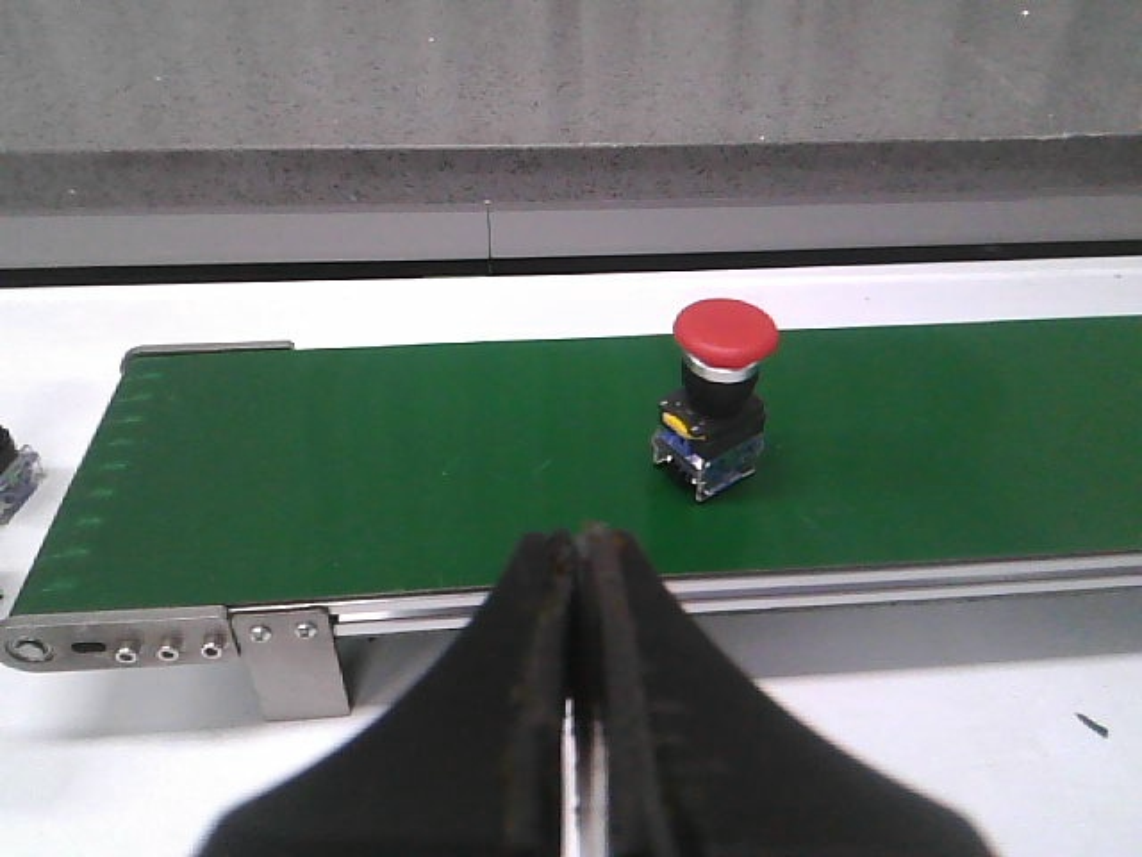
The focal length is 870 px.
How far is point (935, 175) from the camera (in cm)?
56.8
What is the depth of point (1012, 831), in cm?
32.3
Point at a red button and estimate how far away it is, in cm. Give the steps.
Pixel: (723, 331)
Endpoints: (676, 325), (776, 342)
Span in pixels = sqrt((776 - 676)^2 + (342 - 325)^2) = 101 px
Physical span: about 3.6 cm
Depth = focal length * physical span / span in pixels = 870 * 3.6 / 101 = 31.0 cm
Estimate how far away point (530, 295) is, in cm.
58.6
